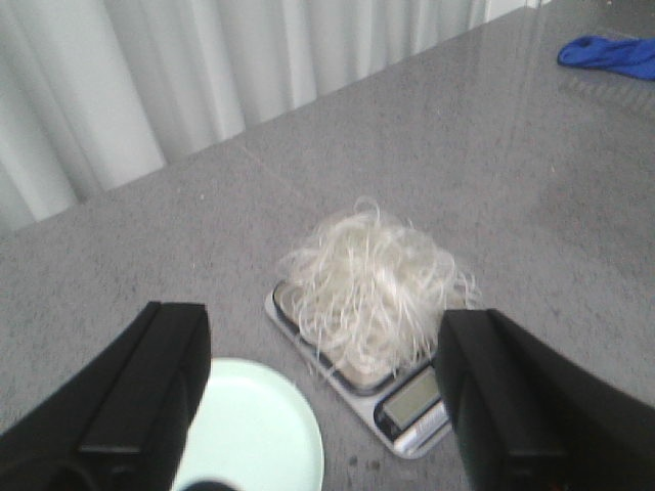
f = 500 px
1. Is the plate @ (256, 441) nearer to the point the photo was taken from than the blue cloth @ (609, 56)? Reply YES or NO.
YES
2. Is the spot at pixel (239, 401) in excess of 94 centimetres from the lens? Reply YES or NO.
NO
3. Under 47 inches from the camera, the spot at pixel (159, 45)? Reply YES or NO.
YES
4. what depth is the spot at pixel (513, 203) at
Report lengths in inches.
23.4 inches
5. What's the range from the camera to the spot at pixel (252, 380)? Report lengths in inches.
17.1 inches
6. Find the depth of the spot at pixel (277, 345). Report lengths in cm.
47.2 centimetres
